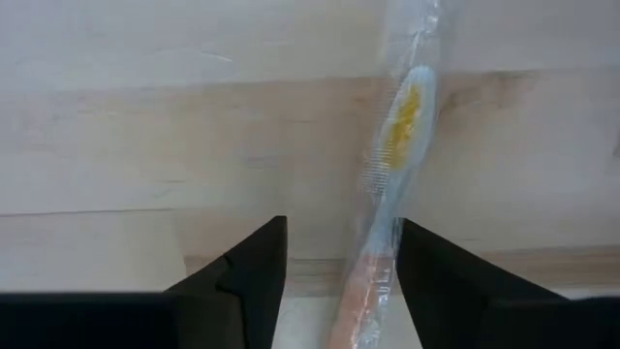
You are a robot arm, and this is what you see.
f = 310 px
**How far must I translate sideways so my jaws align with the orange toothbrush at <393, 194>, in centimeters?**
right: 1.9

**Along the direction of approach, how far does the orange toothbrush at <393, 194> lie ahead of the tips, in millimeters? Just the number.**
7

